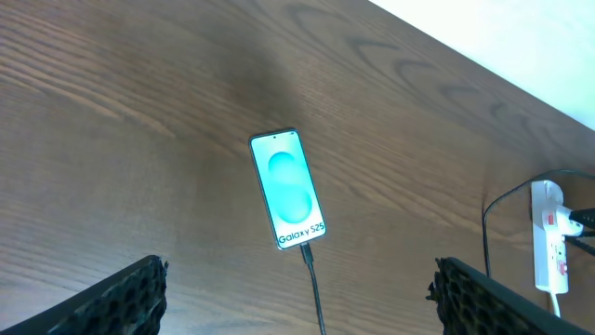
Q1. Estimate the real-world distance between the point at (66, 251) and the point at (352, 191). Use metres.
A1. About 0.340 m, straight-line.

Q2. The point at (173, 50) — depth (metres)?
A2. Its depth is about 0.376 m.

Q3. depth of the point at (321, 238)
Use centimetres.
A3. The depth is 40.1 cm.

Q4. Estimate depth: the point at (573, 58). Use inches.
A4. Its depth is about 22.3 in.

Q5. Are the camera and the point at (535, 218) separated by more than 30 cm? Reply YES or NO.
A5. YES

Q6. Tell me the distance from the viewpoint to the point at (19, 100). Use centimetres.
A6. 30.4 cm or so.

